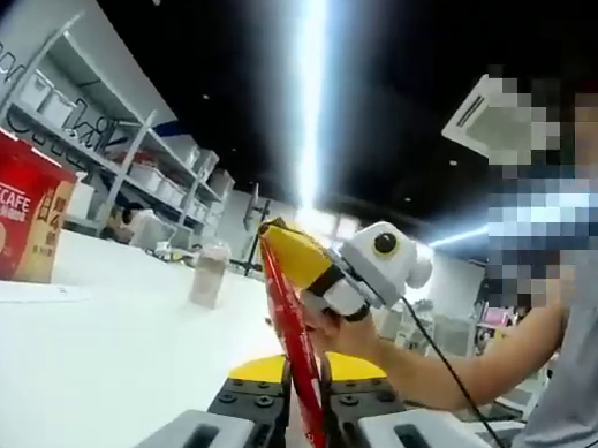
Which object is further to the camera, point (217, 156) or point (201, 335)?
point (217, 156)

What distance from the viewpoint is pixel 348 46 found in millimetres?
1529

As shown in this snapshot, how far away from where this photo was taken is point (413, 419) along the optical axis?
0.05 meters

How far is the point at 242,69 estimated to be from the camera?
2.07m

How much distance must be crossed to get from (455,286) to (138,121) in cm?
589.0

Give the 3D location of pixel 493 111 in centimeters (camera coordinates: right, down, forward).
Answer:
(151.6, -95.3, 131.2)

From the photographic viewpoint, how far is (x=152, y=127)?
2.69 metres

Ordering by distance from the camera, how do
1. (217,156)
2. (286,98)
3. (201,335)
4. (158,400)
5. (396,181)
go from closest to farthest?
1. (158,400)
2. (201,335)
3. (286,98)
4. (396,181)
5. (217,156)

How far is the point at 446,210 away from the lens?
3.38m

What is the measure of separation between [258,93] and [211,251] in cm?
239.4

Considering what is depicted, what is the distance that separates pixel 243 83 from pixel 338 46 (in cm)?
115.3

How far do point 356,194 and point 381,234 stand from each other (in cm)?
396.9

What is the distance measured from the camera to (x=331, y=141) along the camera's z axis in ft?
9.47

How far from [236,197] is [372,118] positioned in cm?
335.1

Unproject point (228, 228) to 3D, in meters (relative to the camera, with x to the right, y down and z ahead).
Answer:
(-1.392, 0.077, 4.682)

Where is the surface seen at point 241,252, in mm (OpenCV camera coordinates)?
(-1074, 522, 4414)

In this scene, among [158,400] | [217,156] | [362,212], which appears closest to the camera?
[158,400]

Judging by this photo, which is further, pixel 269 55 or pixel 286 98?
pixel 286 98

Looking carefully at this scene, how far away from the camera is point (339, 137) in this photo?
2.78 m

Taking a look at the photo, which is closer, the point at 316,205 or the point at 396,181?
the point at 396,181

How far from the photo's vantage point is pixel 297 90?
220.5 centimetres

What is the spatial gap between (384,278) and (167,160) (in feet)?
10.49

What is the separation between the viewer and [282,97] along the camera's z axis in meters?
2.37
